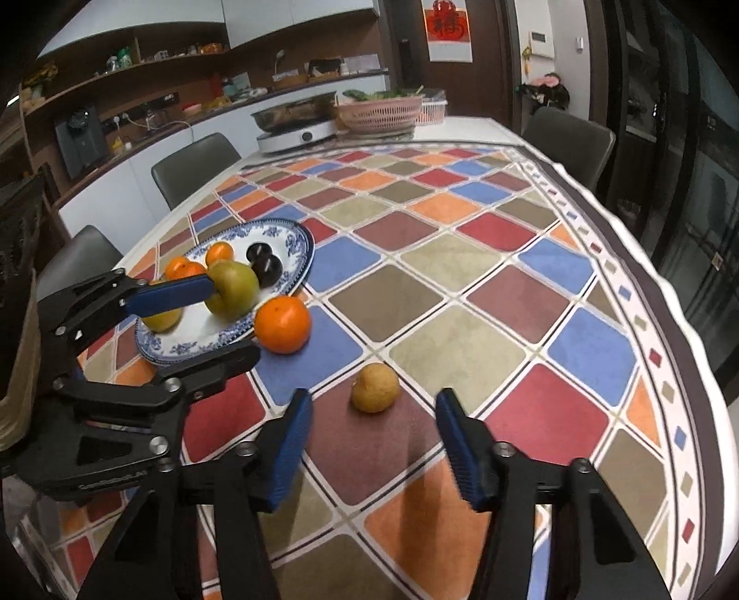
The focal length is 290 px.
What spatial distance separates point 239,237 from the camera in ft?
1.044

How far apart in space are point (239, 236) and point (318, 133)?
0.510m

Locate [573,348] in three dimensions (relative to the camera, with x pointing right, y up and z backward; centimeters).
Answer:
(14.0, -2.1, -16.4)

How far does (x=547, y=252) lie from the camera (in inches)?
9.36

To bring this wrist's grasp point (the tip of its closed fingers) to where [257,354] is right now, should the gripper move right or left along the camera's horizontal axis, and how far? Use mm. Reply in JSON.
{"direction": "left", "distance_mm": 59}

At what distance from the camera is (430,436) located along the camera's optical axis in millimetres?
143

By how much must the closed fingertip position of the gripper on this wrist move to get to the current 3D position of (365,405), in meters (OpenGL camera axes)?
(-0.006, -0.010, -0.018)

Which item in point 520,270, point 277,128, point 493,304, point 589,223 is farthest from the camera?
point 277,128

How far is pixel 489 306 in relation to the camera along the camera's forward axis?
201mm

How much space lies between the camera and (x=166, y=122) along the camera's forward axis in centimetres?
101.0

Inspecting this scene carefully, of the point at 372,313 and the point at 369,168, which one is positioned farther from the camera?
the point at 369,168

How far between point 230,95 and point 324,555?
2591 mm

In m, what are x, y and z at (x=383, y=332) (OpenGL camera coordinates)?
(0.007, -0.010, -0.197)

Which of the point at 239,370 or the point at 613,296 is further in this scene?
the point at 613,296

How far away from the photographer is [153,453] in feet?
0.221

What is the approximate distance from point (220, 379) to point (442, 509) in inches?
4.79

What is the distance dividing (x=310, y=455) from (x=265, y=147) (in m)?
0.808

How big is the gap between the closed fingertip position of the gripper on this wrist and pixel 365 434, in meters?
0.035

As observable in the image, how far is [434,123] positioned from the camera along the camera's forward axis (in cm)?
75.2

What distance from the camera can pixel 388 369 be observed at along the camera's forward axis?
151mm

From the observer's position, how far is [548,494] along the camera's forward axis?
62 mm

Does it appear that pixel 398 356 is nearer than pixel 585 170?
Yes

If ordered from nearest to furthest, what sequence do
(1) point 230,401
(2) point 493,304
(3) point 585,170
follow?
(1) point 230,401
(2) point 493,304
(3) point 585,170

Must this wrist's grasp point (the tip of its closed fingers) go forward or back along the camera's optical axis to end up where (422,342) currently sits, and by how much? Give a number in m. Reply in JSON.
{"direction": "forward", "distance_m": 0.058}

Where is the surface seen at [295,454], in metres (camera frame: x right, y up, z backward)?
(-0.028, -0.049, -0.092)

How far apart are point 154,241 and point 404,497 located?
589 mm

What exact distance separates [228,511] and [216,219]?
47.4 cm
